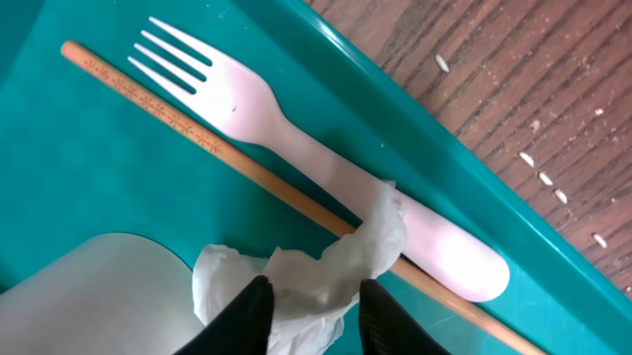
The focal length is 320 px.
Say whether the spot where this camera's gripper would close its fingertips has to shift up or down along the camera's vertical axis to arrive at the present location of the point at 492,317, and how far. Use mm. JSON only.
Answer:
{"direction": "down", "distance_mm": 23}

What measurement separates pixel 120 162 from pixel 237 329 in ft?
0.341

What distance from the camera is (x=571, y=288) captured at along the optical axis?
0.378 feet

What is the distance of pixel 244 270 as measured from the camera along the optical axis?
127 mm

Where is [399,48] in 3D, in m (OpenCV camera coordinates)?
(0.030, -0.047, 0.116)

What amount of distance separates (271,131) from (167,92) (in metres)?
0.044

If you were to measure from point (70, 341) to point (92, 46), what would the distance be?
0.107 metres

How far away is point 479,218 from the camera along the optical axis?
0.388 feet

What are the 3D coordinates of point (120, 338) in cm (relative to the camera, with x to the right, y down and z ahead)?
(-6.4, 5.3, 10.4)

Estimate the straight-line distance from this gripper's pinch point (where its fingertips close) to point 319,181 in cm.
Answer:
4.1

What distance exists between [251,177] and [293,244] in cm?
3.3

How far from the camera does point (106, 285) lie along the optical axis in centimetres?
11.4

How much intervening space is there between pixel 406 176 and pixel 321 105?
0.137 feet

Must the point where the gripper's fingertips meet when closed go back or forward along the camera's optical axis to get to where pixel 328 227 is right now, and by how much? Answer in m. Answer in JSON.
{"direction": "forward", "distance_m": 0.031}

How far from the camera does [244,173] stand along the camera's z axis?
0.126 meters

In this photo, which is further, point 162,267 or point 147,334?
point 162,267

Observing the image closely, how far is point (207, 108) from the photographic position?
0.396ft

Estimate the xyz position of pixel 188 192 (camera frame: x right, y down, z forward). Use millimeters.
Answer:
(-55, 6, 135)

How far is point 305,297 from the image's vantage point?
0.110 m

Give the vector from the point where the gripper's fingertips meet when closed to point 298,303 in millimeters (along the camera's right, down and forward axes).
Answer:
(-5, 9, 14)

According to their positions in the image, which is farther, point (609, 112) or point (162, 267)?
point (162, 267)

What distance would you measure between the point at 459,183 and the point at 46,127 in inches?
6.73

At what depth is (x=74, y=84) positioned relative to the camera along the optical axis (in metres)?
0.131

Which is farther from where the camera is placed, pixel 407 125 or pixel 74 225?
pixel 74 225

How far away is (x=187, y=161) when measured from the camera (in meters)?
0.132
